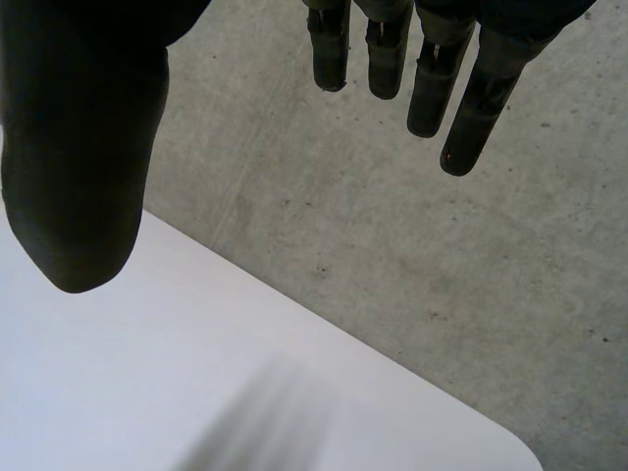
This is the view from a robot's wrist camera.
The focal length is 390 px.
Query: Does the point at (485, 357) lie beyond 110 cm of the camera?
Result: No.
Query: 25 cm — is the point at (545, 255) closer than that to the camera?
Result: No.
Query: Check which of the point at (114, 291) and the point at (150, 239) is farther from the camera.
Result: The point at (150, 239).
Query: What is the distance between the camera and the point at (358, 159)?
Result: 64.4 cm.
Query: Find the distance between the point at (388, 430) and the camera.
Result: 47.8 cm.
